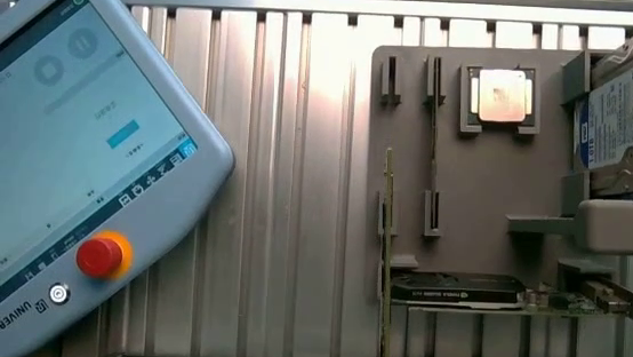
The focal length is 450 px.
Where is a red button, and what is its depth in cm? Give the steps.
Pixel: (99, 253)
Endpoints: (77, 258), (121, 258)
Span in the image = 121 − 77 = 44 px
Actual span ≈ 3.0 cm
Distance from the camera = focal length × actual span ÷ span in the image = 450 × 3.0 ÷ 44 = 30.7 cm
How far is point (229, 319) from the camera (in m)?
0.379
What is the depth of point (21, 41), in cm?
35.5
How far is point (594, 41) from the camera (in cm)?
38.4
